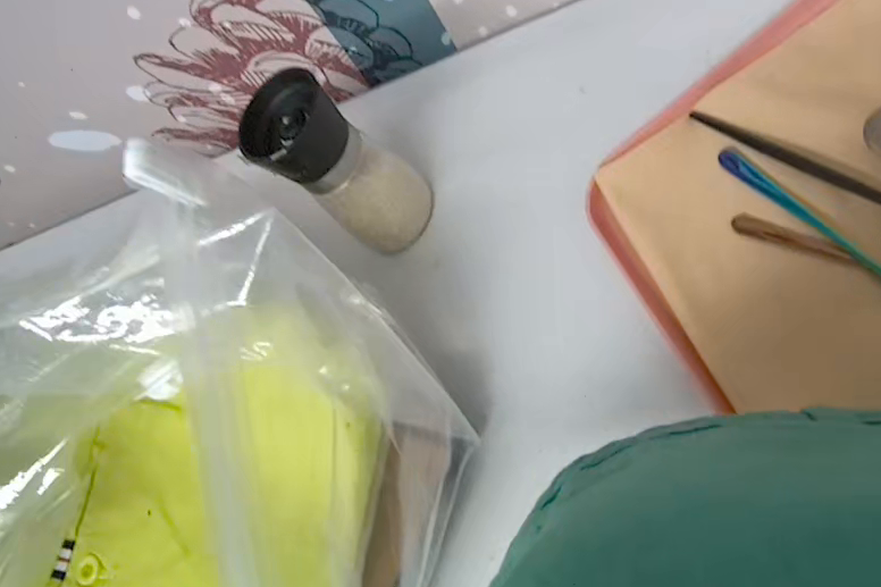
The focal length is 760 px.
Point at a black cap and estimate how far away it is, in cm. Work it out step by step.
Pixel: (294, 124)
Edge pixels: (256, 92), (332, 168)
Apparent size = sqrt((332 - 256)^2 + (168 - 92)^2) = 107 px
Actual size: about 6.9 cm
Depth = focal length * actual size / apparent size = 760 * 6.9 / 107 = 49.0 cm
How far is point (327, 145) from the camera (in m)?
0.469
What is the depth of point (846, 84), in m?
0.439
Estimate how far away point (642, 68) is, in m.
0.518
